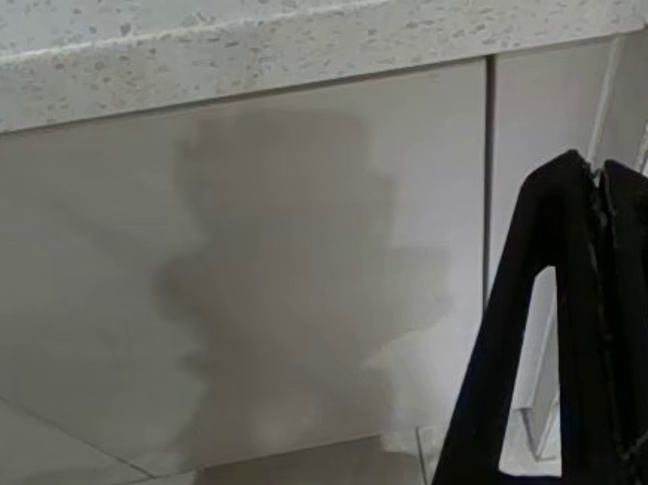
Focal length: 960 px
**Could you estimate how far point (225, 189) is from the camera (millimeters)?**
478

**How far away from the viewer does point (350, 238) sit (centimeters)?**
55.4

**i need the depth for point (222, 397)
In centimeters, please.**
87.4

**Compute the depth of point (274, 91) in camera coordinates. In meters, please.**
0.393

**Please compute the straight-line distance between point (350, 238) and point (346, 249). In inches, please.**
0.6

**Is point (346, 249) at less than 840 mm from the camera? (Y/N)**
Y

